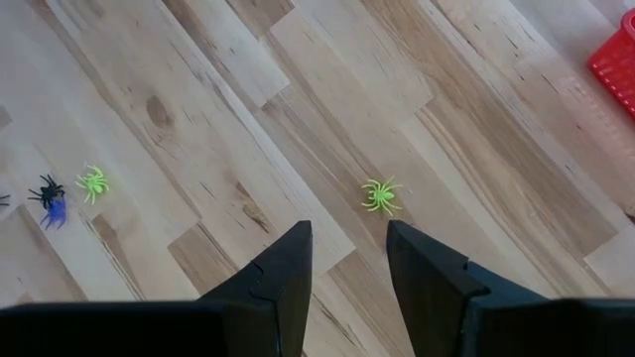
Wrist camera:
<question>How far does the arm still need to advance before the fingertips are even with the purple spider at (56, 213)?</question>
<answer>~16.9 cm</answer>
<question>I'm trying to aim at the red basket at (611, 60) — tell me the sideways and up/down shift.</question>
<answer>19.8 cm to the right, 5.5 cm up</answer>
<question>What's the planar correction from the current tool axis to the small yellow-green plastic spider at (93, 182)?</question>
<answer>21.9 cm to the left, 5.0 cm down</answer>
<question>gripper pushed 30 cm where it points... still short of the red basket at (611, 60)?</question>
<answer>no</answer>
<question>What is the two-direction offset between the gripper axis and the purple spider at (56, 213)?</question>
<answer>25.8 cm to the left, 7.8 cm down</answer>
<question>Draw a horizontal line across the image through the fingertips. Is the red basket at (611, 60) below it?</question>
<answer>no</answer>
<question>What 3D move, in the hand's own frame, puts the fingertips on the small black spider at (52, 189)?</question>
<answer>26.2 cm to the left, 5.8 cm down, 17.8 cm forward</answer>
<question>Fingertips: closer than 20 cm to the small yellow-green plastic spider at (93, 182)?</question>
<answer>no</answer>
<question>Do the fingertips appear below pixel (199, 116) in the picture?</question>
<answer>yes</answer>
